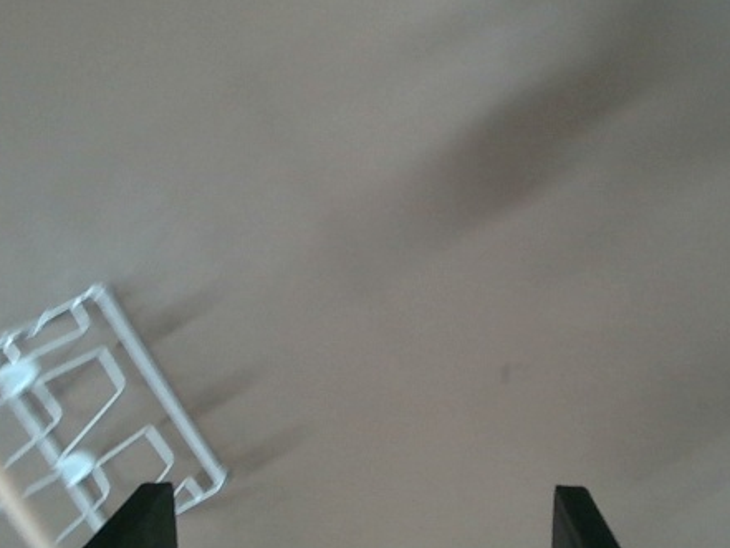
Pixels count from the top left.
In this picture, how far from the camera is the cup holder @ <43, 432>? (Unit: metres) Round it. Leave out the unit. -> 0.64
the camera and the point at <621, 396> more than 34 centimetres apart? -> yes
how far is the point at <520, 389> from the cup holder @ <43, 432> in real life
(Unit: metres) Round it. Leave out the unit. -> 0.47
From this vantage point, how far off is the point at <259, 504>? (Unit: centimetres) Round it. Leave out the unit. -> 65
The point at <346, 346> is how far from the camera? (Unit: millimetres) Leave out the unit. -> 631
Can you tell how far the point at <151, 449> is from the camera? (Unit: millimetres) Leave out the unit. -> 647
